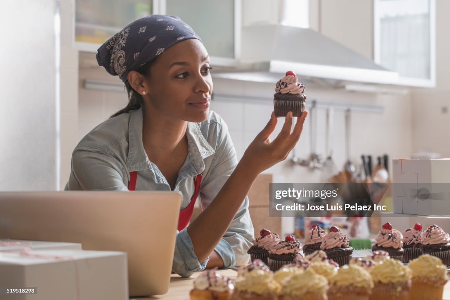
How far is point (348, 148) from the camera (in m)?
6.309
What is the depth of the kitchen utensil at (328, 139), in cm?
614.6
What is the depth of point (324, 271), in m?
2.101
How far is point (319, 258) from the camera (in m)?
2.176
